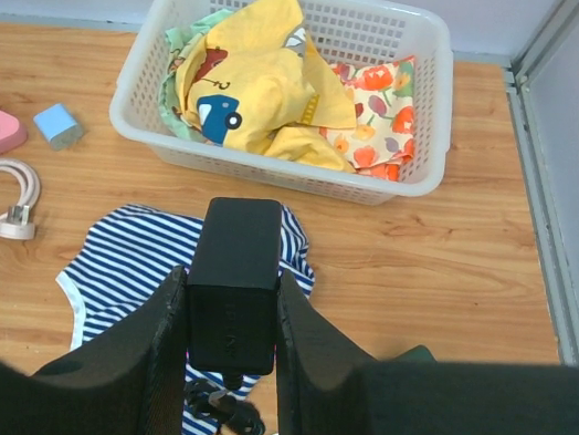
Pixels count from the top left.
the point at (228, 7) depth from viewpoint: 60.9 centimeters
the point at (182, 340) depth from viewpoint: 11.5 centimeters
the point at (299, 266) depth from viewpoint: 49.7 centimeters
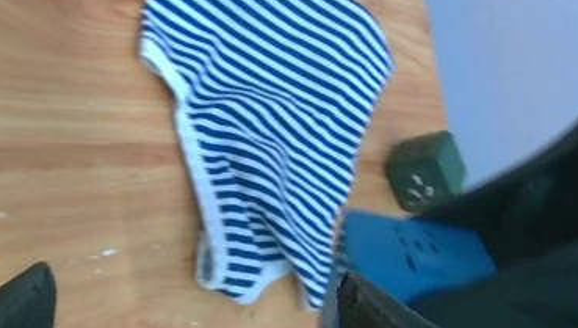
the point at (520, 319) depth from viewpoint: 24.5 centimeters
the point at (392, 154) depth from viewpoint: 69.5 centimeters
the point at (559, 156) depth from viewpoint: 29.6 centimeters
